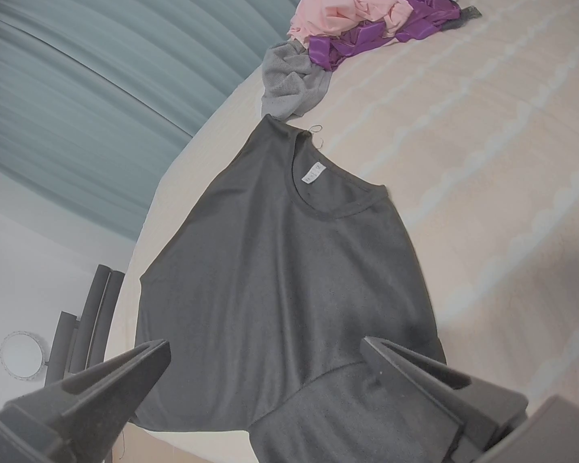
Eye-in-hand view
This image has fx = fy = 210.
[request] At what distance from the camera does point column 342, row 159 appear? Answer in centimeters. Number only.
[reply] 24.9
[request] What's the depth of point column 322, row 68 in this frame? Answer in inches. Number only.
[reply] 14.6
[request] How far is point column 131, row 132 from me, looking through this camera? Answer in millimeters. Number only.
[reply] 1322
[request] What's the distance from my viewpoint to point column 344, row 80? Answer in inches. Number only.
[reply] 13.0
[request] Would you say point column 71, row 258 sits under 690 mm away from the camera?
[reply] No
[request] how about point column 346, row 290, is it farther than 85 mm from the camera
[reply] Yes
